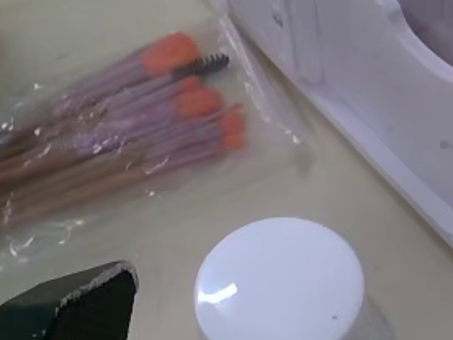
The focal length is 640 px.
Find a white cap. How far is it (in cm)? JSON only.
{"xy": [280, 291], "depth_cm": 8.1}
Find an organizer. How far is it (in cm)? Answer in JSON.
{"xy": [358, 2], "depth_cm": 17.1}
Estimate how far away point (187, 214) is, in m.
0.214
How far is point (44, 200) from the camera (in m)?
0.223
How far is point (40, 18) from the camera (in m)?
0.290
